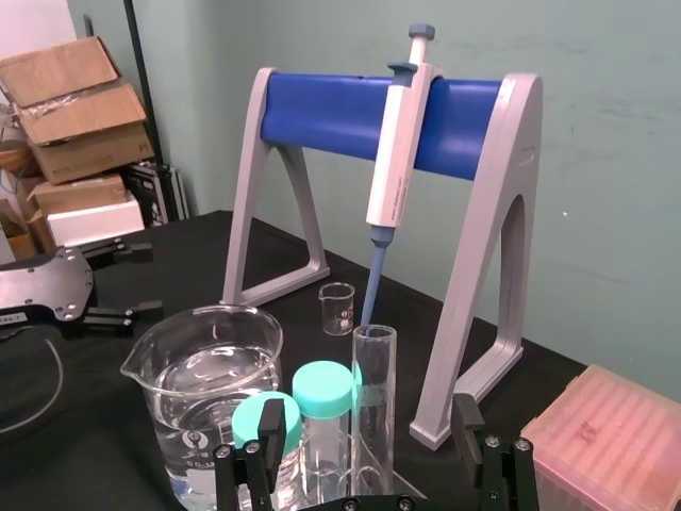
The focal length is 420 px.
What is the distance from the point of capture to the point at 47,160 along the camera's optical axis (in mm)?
1544

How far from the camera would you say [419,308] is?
1.733 feet

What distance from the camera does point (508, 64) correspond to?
0.649 metres

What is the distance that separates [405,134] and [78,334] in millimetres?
302

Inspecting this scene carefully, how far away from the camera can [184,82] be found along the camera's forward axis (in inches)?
56.46

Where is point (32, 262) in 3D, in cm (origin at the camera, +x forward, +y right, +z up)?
(64.7, -48.7, 0.0)

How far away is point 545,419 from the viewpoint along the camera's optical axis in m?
0.293

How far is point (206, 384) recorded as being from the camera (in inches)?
10.74

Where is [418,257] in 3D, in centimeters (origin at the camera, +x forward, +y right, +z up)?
(90.7, 16.0, 1.1)

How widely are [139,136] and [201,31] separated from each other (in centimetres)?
63.7

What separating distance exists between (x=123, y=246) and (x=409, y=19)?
636 millimetres

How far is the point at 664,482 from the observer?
9.90 inches

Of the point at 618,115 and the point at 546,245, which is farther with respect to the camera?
the point at 546,245

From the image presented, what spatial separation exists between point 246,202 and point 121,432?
25.3 centimetres

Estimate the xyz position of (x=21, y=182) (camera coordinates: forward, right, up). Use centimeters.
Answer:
(185.7, -144.4, 35.7)

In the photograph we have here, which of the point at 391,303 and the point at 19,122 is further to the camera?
the point at 19,122

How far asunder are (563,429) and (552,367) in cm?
15.0

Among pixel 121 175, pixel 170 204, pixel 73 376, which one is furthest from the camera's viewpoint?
pixel 121 175

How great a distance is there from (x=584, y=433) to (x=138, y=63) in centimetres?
117.5

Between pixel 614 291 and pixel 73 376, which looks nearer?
pixel 73 376

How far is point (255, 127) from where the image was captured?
0.449 m

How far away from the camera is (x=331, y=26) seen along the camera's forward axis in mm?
883

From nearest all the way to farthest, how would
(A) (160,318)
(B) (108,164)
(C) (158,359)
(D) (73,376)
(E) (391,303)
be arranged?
(C) (158,359) → (A) (160,318) → (D) (73,376) → (E) (391,303) → (B) (108,164)
